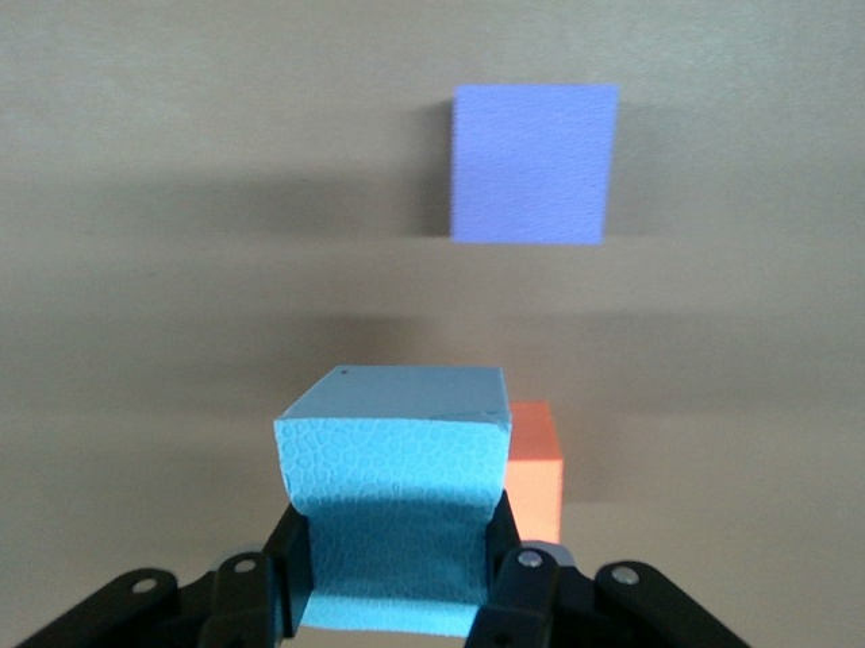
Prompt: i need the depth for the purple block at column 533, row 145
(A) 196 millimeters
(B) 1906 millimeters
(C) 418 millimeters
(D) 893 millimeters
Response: (A)

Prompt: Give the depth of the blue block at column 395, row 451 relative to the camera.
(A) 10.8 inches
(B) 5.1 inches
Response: (B)

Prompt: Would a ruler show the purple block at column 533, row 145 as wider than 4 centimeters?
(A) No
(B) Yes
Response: (B)

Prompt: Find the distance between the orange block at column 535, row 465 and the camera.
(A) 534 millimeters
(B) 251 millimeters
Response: (B)

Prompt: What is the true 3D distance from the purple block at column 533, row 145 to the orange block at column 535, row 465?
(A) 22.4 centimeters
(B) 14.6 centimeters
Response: (B)

